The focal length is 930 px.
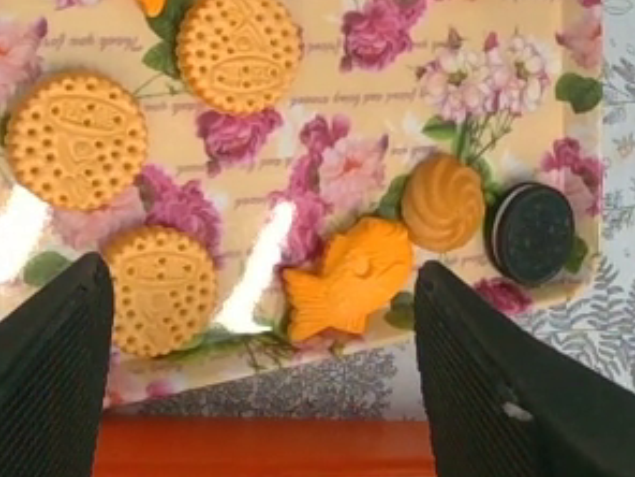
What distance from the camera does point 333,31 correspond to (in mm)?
368

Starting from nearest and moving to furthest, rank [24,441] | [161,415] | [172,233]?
[24,441] < [172,233] < [161,415]

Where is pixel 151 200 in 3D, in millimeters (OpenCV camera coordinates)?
(-62, -14, 341)

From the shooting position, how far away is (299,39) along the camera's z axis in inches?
13.65

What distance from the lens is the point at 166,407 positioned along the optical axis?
1.191 ft

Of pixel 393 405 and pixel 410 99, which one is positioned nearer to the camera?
pixel 410 99

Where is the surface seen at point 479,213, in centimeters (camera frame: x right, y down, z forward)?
(7.0, -1.2, 40.7)

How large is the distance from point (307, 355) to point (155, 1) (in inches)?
5.89

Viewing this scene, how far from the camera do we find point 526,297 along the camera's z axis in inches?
17.12

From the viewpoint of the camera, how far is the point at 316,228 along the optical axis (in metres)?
0.379

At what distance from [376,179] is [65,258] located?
0.440 ft

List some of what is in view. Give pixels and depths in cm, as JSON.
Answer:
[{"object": "cookies", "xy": [237, 46], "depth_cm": 33.5}, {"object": "small flowery tray", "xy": [329, 170], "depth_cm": 37.7}]

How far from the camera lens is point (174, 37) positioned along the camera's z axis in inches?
13.15

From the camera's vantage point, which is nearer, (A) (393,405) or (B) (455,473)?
(B) (455,473)

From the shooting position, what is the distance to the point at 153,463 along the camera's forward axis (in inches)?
12.12

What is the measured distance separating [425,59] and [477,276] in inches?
4.05

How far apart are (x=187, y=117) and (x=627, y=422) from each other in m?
0.274

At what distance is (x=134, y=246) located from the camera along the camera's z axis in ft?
1.078
